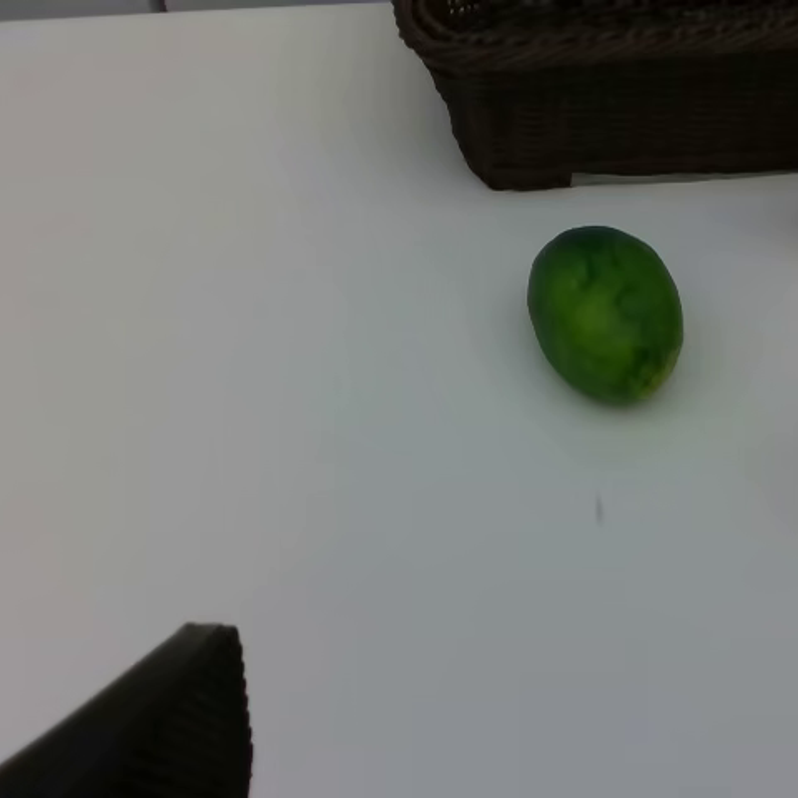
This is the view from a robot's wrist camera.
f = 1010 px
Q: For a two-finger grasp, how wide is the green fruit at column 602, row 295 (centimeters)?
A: 6.3 centimeters
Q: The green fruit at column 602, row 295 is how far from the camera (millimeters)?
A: 423 millimeters
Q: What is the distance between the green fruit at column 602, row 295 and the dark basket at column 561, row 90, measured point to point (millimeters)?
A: 115 millimeters
